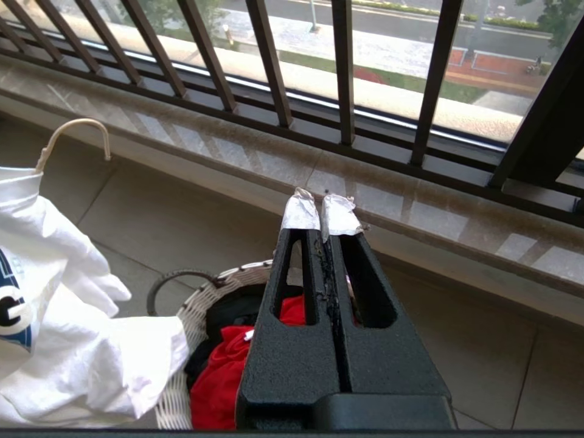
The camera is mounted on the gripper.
Operator: Is the surface at <521, 49> less than 100 centimetres away from where the picture was taken?
Robot: yes
Operator: depth of the surface at <583, 223>
Measure in centimetres.
Robot: 60.4
Operator: When you look at this picture and think about how far things are from the camera, which would you say is nearer, the surface at <469, 379> or the surface at <564, 146>?
Robot: surface at <564, 146>
